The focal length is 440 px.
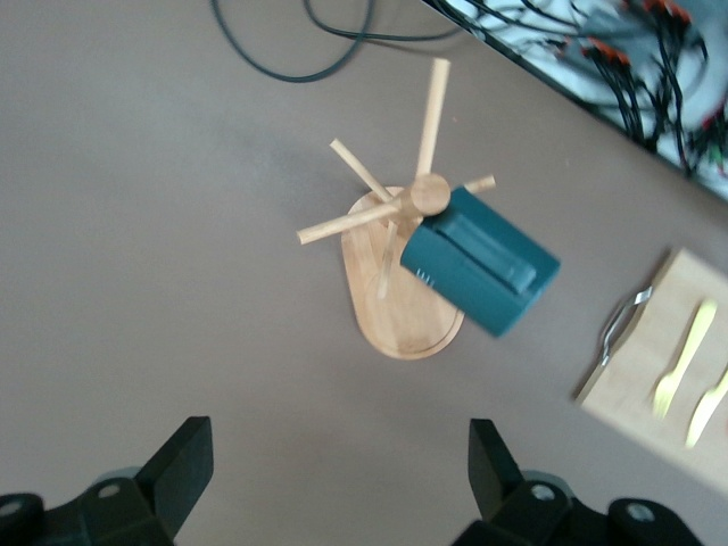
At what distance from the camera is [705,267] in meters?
0.566

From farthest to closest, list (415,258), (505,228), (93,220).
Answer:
(93,220), (415,258), (505,228)

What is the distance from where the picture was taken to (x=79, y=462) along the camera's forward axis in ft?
1.821

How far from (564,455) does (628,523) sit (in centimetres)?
57.9

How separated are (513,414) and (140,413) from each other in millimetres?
483

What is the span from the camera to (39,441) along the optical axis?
550 mm

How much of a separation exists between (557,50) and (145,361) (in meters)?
0.645

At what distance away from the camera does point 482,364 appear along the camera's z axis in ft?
1.893

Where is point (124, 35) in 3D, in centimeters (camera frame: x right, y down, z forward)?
(-28.5, -28.4, 51.3)

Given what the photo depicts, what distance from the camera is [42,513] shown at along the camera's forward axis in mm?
102

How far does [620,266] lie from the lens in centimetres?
57.6

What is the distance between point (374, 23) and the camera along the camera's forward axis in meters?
0.529

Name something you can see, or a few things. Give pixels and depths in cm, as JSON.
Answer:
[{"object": "dark teal cup", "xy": [480, 261], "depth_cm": 29.9}]

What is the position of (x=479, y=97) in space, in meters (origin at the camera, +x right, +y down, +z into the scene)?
(0.139, -0.224, 0.545)

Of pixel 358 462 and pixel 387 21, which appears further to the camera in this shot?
pixel 358 462

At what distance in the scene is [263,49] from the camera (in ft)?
1.718

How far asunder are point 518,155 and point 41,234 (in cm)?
59.3

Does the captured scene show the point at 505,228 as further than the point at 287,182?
No
